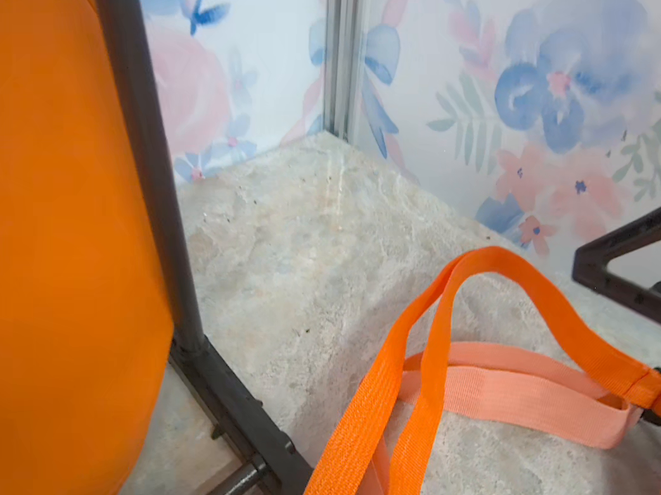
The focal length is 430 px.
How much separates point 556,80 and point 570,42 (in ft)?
0.104

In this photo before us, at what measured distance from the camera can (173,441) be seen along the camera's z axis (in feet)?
0.909

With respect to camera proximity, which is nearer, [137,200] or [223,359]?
[137,200]

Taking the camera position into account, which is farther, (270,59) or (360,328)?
(270,59)

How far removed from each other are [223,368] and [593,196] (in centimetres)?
39.9

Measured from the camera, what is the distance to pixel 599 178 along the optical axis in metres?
0.423

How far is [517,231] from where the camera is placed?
20.34 inches

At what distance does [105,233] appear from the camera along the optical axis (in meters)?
0.221

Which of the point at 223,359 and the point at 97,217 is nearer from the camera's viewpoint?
the point at 97,217

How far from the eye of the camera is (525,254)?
0.457m

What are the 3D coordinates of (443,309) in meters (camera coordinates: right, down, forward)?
(0.081, 0.042, 0.295)

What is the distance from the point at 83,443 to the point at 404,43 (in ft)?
1.660

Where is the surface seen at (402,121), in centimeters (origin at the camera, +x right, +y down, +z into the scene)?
(9.8, -15.4, 58.4)

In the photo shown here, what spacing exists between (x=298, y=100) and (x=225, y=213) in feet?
0.685

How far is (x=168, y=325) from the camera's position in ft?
0.905

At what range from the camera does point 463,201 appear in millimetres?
557

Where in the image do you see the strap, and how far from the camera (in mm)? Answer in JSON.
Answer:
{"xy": [348, 471], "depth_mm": 222}

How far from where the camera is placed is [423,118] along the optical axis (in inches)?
21.96
